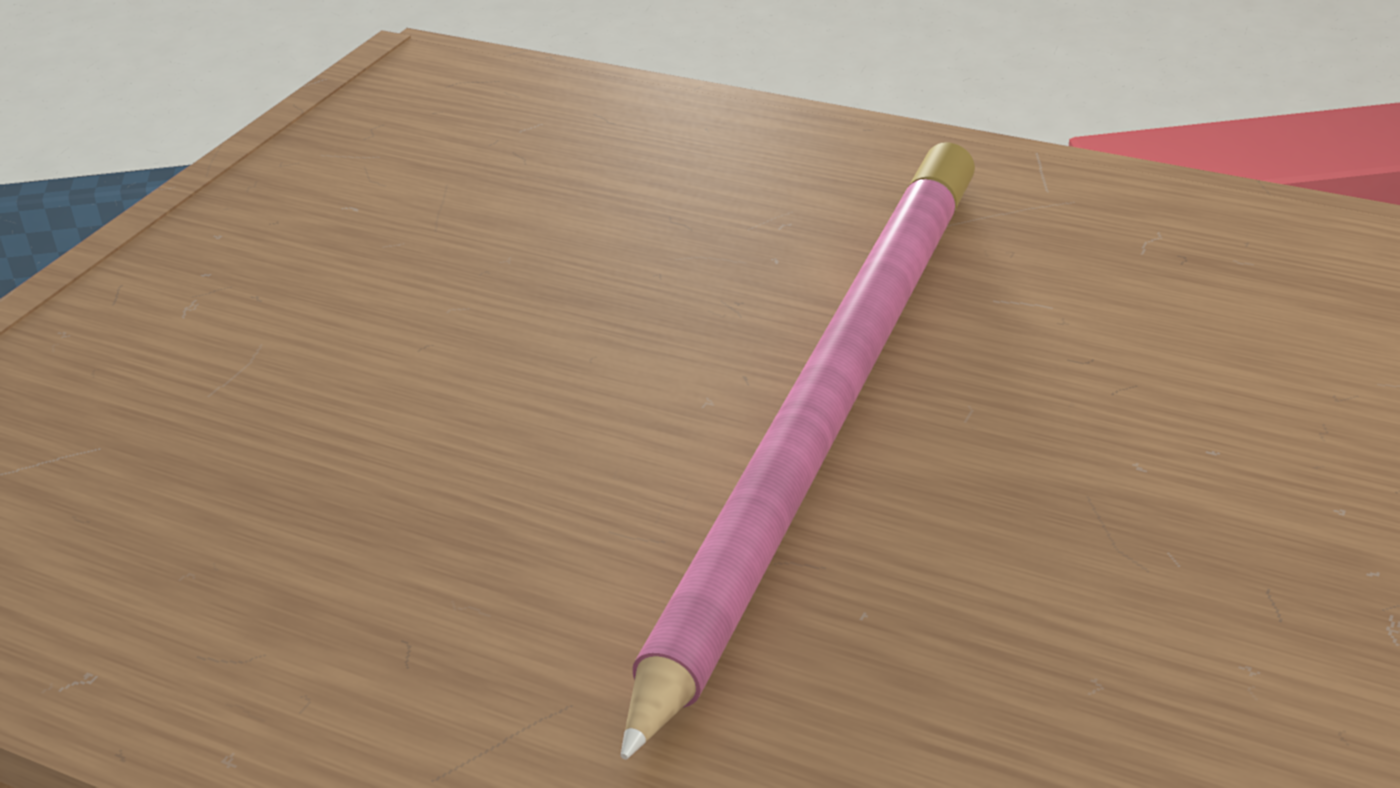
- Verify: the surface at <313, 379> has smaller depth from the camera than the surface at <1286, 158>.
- Yep
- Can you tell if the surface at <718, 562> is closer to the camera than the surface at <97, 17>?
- Yep
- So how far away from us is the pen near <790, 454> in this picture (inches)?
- About 8.7 inches
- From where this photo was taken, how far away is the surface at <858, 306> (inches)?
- About 9.6 inches
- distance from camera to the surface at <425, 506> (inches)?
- About 9.0 inches
